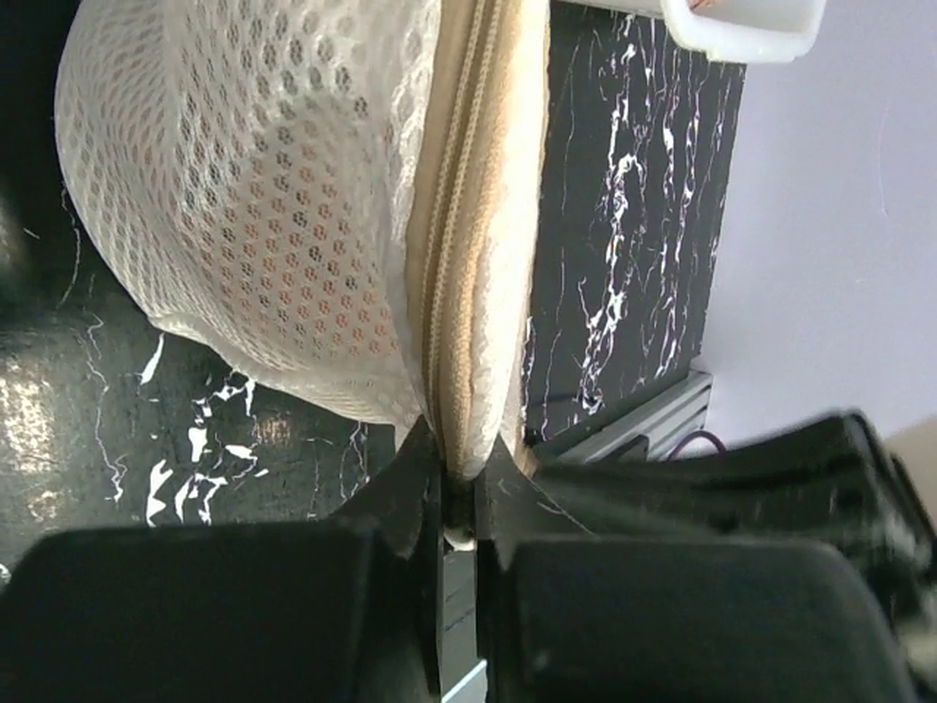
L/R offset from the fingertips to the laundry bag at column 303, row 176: 38 mm left
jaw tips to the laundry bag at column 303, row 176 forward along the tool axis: 39 mm
